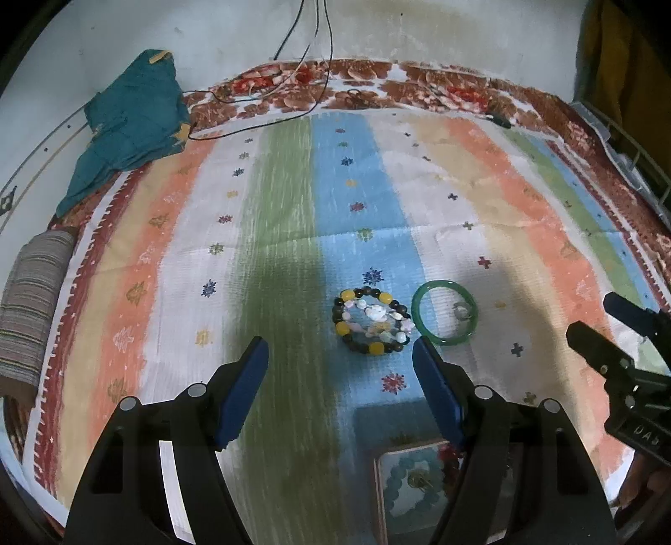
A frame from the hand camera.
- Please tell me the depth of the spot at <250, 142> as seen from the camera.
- around 45.3 centimeters
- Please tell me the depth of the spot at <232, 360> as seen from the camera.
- around 22.5 centimeters
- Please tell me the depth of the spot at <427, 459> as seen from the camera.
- around 16.8 centimeters
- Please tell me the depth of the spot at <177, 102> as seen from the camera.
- around 53.5 centimeters
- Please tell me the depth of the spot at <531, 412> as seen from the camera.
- around 6.2 centimeters
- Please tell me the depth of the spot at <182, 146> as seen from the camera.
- around 47.8 centimeters
